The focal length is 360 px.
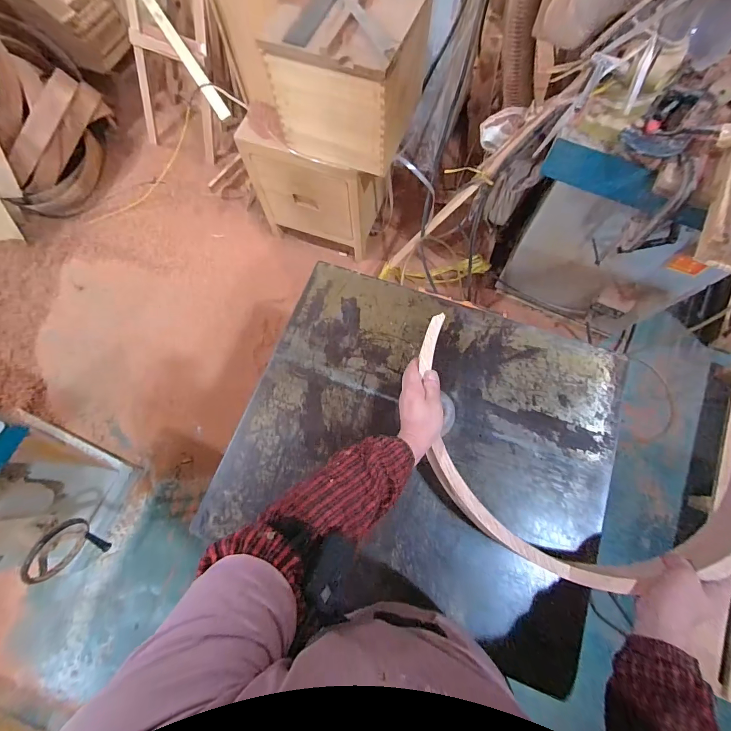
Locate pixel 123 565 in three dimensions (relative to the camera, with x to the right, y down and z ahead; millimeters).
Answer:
(-905, 750, 1347)

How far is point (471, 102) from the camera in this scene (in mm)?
1716

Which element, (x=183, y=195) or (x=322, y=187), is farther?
(x=183, y=195)

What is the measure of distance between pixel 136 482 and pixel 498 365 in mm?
1454

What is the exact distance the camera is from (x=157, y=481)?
1439mm

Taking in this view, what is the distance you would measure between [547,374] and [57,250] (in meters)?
2.212

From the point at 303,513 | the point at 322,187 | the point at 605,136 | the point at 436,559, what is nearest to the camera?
the point at 303,513

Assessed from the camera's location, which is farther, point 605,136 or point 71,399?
point 71,399

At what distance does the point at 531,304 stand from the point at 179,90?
7.164ft

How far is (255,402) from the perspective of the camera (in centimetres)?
68.6

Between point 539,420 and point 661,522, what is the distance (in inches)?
48.15

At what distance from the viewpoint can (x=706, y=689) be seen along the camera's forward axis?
0.387 m

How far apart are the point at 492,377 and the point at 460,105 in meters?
1.764

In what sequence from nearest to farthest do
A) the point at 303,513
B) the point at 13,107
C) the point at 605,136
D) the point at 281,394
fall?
the point at 303,513, the point at 281,394, the point at 605,136, the point at 13,107

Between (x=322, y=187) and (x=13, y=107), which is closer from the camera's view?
(x=322, y=187)

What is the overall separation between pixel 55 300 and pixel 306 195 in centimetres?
130.6

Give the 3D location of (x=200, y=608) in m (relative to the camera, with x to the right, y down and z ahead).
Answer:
(-0.126, 0.186, 0.275)

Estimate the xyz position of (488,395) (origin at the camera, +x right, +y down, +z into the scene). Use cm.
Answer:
(22.5, 5.4, 65.7)

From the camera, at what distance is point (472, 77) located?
5.517ft

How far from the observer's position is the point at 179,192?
73.12 inches

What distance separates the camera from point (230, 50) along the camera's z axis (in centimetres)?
109.7

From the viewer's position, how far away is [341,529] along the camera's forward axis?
40.5 cm

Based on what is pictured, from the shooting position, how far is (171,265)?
174.5 cm
